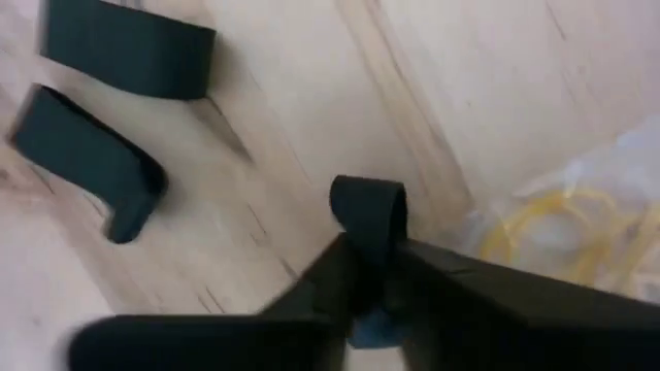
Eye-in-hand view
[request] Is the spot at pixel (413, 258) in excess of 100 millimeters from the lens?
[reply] no
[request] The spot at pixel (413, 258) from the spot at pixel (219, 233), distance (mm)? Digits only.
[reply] 72
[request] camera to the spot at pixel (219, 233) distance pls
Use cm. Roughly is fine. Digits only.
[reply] 12
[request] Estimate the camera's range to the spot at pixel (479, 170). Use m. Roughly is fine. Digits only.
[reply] 0.10
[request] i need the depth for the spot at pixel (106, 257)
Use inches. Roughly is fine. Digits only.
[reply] 5
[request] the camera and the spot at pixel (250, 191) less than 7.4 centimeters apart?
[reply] no
